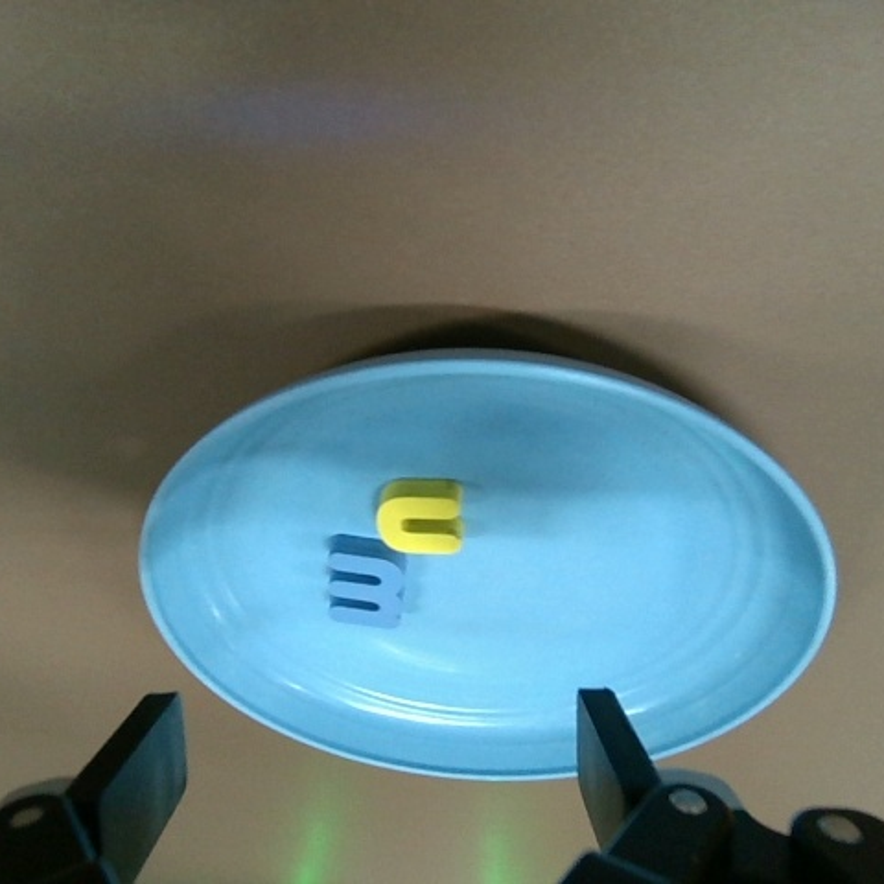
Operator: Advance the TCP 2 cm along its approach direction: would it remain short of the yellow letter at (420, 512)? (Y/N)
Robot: Y
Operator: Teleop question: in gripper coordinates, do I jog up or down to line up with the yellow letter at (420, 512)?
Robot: Move the gripper up.
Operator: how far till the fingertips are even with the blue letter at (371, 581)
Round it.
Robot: About 6 cm, forward only.
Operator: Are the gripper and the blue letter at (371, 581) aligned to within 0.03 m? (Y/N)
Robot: Y
